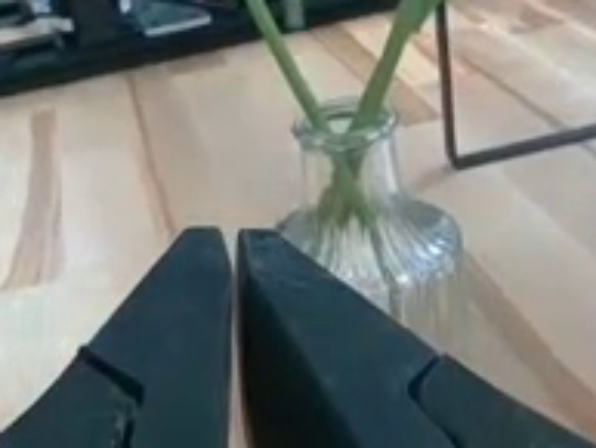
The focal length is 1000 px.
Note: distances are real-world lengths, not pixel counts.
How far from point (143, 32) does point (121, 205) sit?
232 millimetres

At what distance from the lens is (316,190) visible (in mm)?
296

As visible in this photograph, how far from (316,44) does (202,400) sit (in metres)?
0.652

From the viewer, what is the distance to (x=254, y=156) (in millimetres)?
564

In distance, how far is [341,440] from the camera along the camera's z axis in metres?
0.069

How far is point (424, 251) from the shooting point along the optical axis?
29.7cm

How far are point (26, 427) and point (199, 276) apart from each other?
3.0cm

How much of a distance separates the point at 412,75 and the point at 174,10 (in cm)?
20.8

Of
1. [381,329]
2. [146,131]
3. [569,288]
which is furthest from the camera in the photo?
[146,131]

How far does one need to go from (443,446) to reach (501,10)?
685mm

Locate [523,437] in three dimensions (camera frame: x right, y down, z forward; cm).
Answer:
(1.4, 1.3, 6.6)

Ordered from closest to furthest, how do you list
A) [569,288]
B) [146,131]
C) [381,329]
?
[381,329] → [569,288] → [146,131]

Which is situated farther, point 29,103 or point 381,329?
point 29,103

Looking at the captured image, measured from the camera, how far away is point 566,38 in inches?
25.72

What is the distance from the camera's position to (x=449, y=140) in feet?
1.724

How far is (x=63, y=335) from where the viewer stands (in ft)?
1.419

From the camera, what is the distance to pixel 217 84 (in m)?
0.667

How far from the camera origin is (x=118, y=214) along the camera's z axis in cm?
52.4

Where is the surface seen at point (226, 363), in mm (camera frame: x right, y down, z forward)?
(-6, 10, 79)

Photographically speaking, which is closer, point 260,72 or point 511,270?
point 511,270

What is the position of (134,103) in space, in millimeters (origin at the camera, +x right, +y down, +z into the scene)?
(-111, -81, 661)

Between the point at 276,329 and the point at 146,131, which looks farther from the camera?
the point at 146,131
